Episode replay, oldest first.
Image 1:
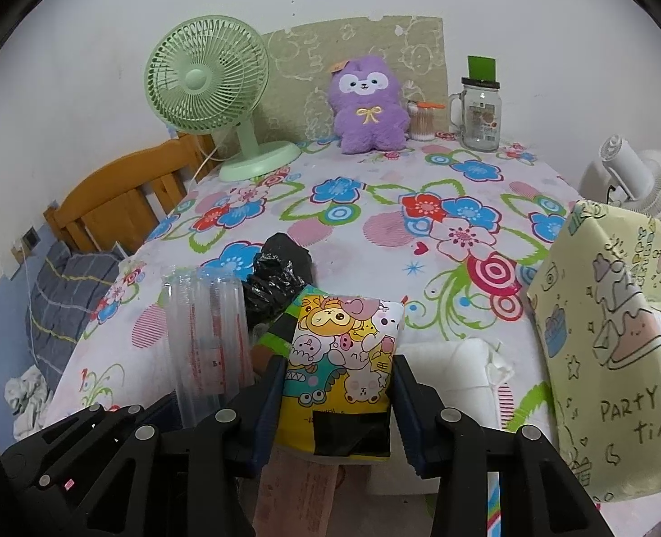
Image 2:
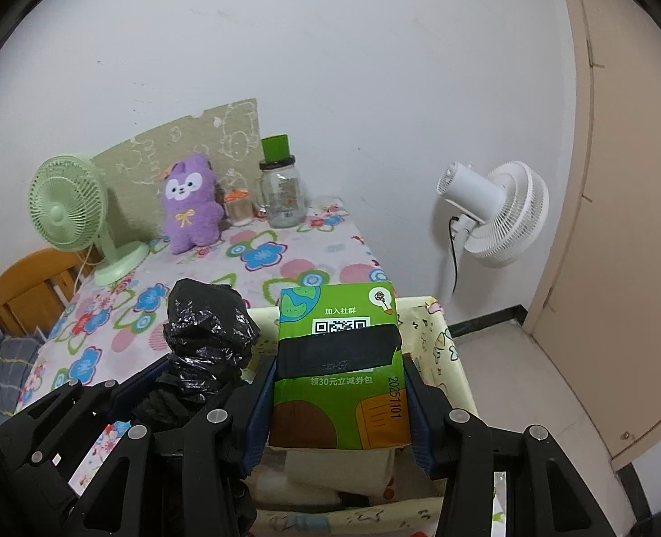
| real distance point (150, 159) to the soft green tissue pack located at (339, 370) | 72.1 centimetres |
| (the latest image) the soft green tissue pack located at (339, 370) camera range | 9.9 centimetres |
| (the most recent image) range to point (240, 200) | 58.8 centimetres |
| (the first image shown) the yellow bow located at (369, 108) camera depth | 43.8 centimetres |
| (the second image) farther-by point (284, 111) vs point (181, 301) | 45.1 centimetres |
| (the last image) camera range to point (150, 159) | 55.6 centimetres |
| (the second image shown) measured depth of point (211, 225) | 55.6 centimetres |
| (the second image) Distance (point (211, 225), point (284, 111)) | 31.2 centimetres |
